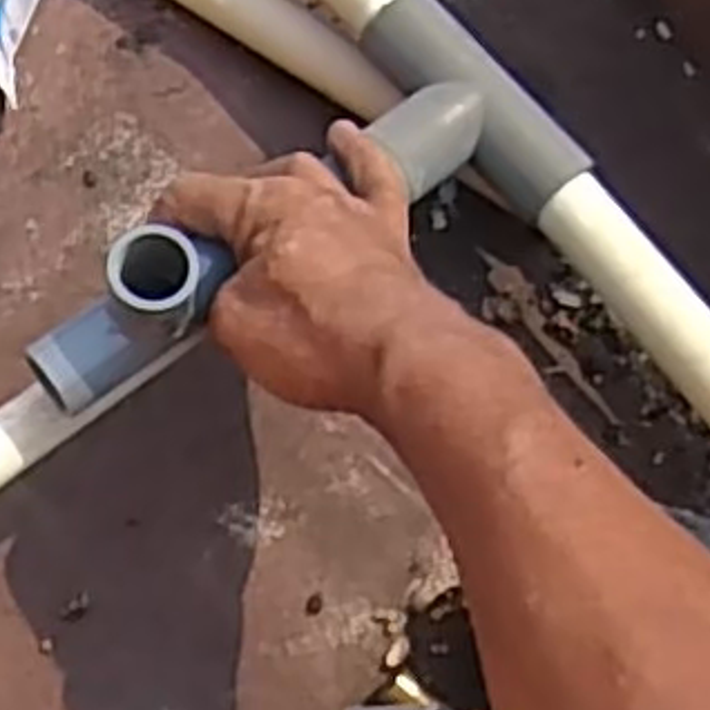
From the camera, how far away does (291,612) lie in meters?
0.62

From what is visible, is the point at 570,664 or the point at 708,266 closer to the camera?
the point at 570,664

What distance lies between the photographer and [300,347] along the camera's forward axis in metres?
0.48

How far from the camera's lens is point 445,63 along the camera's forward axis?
625 mm

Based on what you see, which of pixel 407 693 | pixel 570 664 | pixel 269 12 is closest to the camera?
pixel 570 664

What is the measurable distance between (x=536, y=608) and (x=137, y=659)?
26.7 cm

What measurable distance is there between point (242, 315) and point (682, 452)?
0.867 ft

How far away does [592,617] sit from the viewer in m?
0.38

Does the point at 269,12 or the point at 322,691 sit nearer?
the point at 322,691

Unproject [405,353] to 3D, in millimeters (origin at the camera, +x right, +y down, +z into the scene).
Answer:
(16, -1, 456)

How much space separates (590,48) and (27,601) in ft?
1.30

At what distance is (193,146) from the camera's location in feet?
2.22

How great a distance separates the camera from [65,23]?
0.69 m

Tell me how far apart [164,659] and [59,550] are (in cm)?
6.8

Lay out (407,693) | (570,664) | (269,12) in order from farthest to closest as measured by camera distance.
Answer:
(269,12) → (407,693) → (570,664)

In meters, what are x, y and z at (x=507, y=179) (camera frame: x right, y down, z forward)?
(0.067, -0.078, 0.616)

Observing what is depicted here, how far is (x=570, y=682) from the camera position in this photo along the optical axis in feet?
1.21

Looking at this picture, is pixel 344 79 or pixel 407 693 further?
pixel 344 79

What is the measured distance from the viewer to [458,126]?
609mm

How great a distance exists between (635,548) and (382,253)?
15.1cm

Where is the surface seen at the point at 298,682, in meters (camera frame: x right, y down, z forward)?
(-0.026, 0.144, 0.607)

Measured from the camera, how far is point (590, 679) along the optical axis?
36.6 cm

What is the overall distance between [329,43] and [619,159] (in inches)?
6.25
